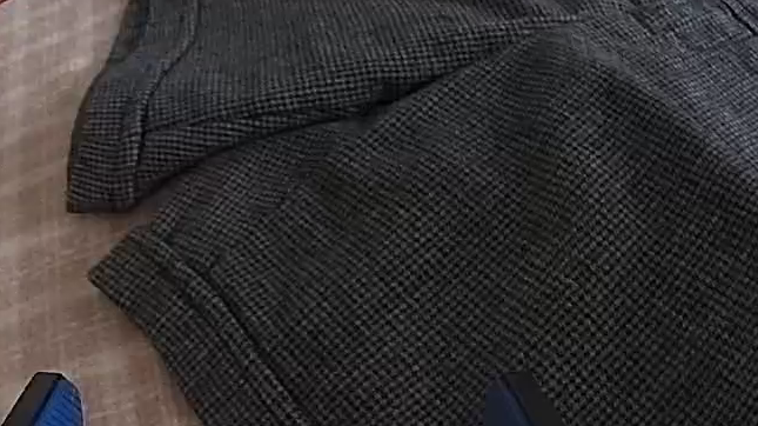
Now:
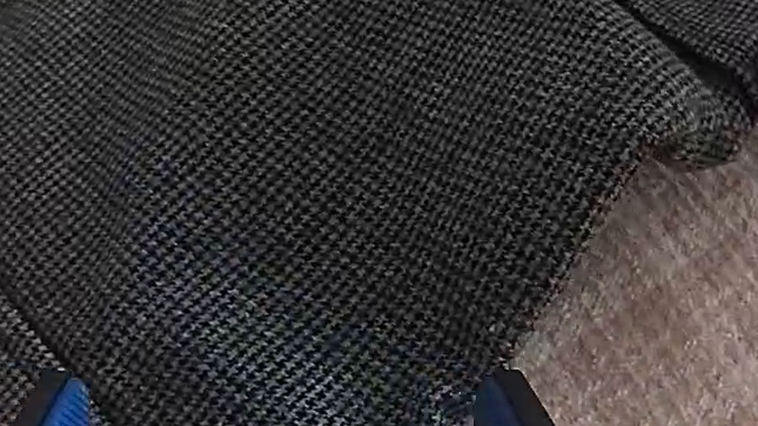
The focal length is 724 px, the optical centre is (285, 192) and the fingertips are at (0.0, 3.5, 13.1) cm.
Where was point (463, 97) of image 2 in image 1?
[757, 368]
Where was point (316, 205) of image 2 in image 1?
out of view
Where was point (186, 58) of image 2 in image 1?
[536, 306]
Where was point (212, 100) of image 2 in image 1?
[560, 349]
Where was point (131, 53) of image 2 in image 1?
[481, 288]
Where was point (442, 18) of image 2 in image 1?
[742, 290]
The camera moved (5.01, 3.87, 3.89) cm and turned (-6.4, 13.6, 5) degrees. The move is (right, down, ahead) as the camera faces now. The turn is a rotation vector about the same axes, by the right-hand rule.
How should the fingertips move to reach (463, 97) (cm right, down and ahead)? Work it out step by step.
In image 1: (757, 368)
Lens distortion: too large to triangulate
Depth by eye ≈ 15.0 cm
Right of the camera = (x − centre x) × depth ÷ focal length = (463 − 285) × 15.0 ÷ 724 = 3.7 cm
Down from the camera = (y − centre y) × depth ÷ focal length = (97 − 192) × 15.0 ÷ 724 = -2.0 cm
From the fingertips = (right, down, depth) − fingertips = (3.7, -2.0, 15.0) − (0.0, 3.5, 13.1) = (3.7, -5.5, 1.9) cm
Is that point where the fingertips would close? no
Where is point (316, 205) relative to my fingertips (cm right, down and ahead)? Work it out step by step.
In image 1: out of view, so can't triangulate
Depth by eye ≈ 15.1 cm
Right of the camera = (x − centre x) × depth ÷ focal length = (316 − 285) × 15.1 ÷ 724 = 0.6 cm
Down from the camera = (y − centre y) × depth ÷ focal length = (205 − 192) × 15.1 ÷ 724 = 0.3 cm
From the fingertips = (right, down, depth) − fingertips = (0.6, 0.3, 15.1) − (0.0, 3.5, 13.1) = (0.6, -3.2, 2.0) cm
Is that point where the fingertips would close? no
